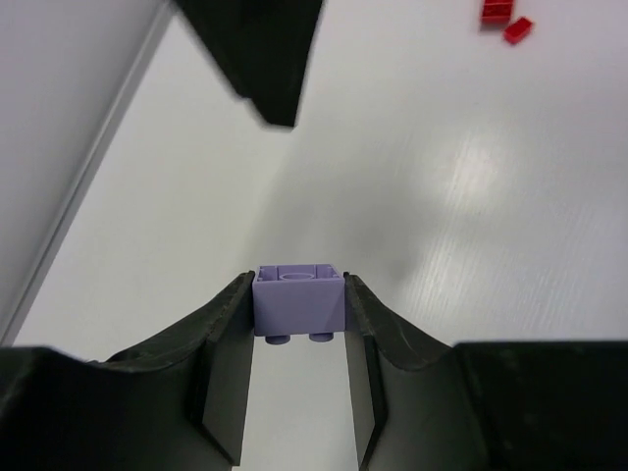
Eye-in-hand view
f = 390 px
[request] Is the gap between the camera and pixel (462, 265) smaller than 6.5 in?
[reply] Nope.
[request] Compute the norm of the vector from pixel (550, 262) to pixel (447, 150). Round it.
[reply] Best guess: 6 in.
[request] What's the distance from my viewpoint to pixel (418, 206)? Round it.
[reply] Maybe 15 in.
[request] Which is closest to the camera between pixel (379, 187) and pixel (550, 262)?
[reply] That's pixel (550, 262).
[request] How far is pixel (223, 260) from me, looking through this camera? Round it.
[reply] I'd say 17 in.
[request] From the camera, how far is pixel (353, 163)? Round it.
[reply] Around 16 in.
[request] In the actual world, pixel (418, 206) is how far from pixel (353, 163)? Round it.
[reply] My estimate is 3 in.
